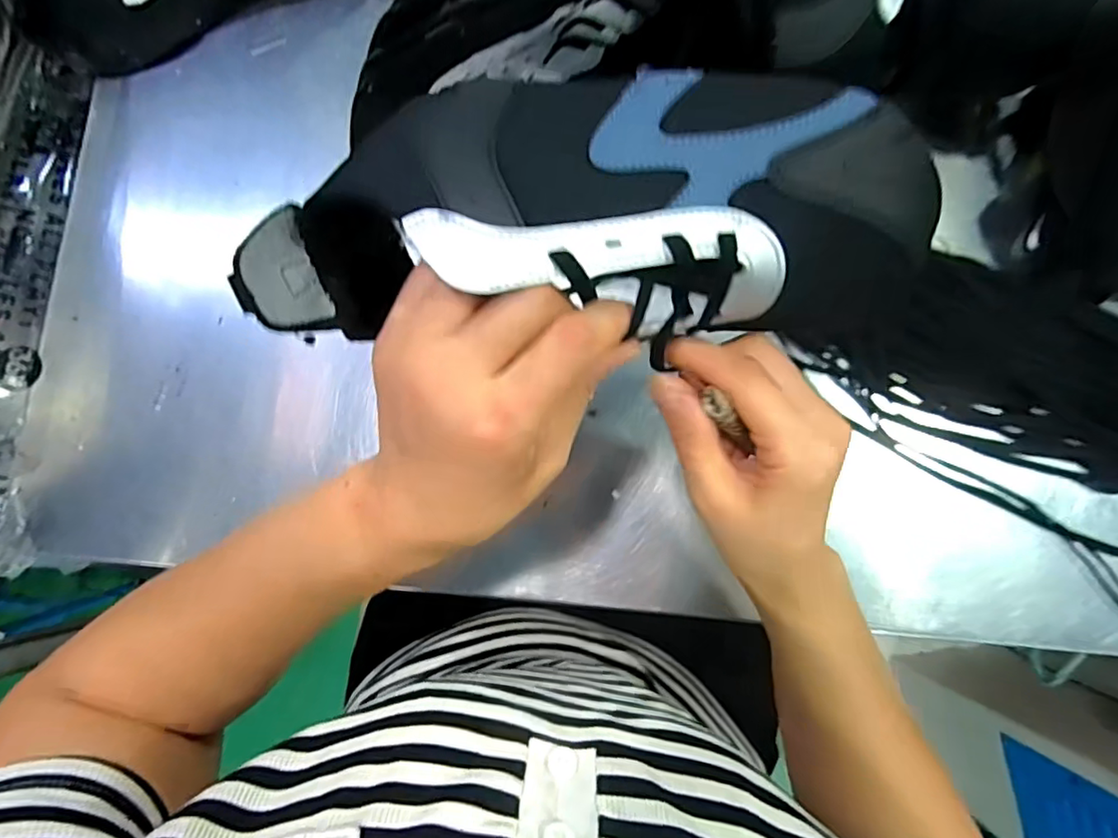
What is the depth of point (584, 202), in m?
0.187
